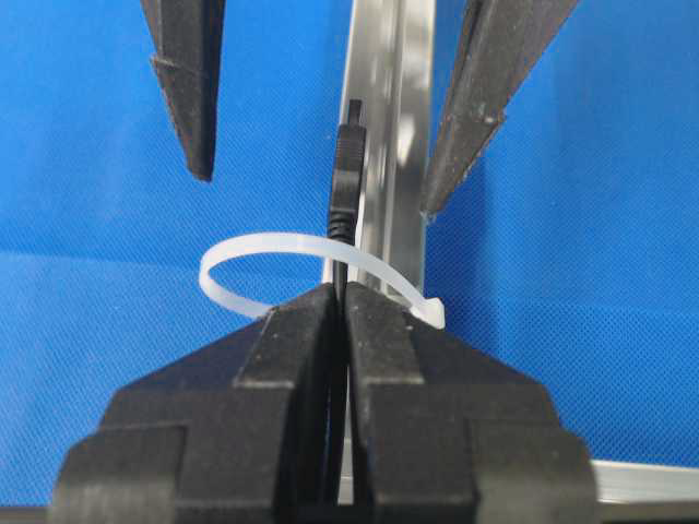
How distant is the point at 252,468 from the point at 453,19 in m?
0.256

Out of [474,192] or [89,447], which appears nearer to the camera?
[89,447]

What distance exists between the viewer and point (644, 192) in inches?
9.94

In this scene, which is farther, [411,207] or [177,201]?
[177,201]

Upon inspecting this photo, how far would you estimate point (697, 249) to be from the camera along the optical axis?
0.242 metres

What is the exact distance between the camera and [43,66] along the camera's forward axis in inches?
10.84

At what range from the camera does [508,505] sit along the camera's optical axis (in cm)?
6.5

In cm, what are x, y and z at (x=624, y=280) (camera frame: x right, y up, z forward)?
(9.3, -0.3, 23.7)

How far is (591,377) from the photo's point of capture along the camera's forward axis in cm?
22.1

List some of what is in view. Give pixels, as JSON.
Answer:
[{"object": "wire", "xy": [347, 175]}]

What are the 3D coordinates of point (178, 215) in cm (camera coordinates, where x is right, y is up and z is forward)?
(-5.8, 2.0, 24.6)

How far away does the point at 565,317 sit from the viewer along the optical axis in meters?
0.230

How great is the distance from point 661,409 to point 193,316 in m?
0.149

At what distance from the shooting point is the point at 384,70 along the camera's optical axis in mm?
242

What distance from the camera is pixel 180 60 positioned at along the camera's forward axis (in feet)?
0.412

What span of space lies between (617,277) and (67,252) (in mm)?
185

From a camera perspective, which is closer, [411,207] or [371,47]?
[411,207]

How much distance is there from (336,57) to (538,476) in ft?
0.771
